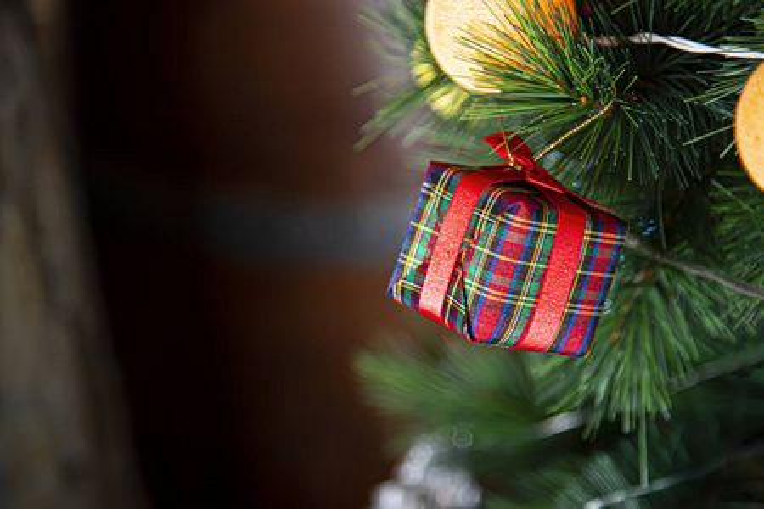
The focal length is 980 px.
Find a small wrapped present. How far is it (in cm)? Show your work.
Position in the image: (508, 255)
Opposite edges: (411, 219), (606, 292)
Size in the image = √((606 - 411)² + (292 - 219)²) = 208 px
True size ≈ 5.8 cm
Distance from the camera = focal length × true size / size in the image = 980 × 5.8 / 208 = 27.3 cm
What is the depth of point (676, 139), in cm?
28.3
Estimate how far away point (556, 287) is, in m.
0.273
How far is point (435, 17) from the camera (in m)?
0.292
